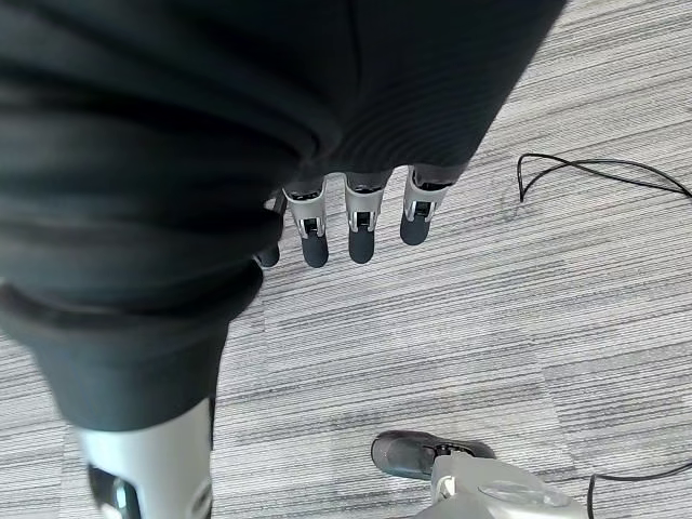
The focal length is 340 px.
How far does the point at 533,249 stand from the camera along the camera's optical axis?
58.8 cm

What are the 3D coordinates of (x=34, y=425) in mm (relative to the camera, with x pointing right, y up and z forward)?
(-692, -350, 796)

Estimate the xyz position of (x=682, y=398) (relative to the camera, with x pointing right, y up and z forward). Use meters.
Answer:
(0.511, -0.177, 0.487)

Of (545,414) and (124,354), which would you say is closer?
(124,354)

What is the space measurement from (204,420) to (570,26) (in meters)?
0.932

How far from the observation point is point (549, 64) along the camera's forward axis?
2.160 feet

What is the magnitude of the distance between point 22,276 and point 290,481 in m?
0.681

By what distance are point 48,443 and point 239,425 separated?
0.489 m

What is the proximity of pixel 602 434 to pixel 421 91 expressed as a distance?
648mm

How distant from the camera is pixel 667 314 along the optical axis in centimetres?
51.6

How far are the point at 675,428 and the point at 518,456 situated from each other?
219 millimetres

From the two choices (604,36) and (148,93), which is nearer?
(148,93)

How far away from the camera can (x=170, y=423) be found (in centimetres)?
6.0

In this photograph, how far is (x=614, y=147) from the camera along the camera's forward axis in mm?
593

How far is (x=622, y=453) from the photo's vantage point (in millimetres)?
497

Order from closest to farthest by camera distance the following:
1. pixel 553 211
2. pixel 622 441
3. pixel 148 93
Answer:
pixel 148 93 → pixel 622 441 → pixel 553 211

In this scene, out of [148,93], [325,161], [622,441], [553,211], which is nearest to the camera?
[148,93]

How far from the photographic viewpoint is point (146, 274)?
4.8 cm

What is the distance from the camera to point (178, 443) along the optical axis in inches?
2.50

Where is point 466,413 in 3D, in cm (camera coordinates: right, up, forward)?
(22.3, -22.4, 55.7)

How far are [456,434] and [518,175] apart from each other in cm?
46.6

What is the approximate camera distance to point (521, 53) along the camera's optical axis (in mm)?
66

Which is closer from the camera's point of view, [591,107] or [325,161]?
[325,161]
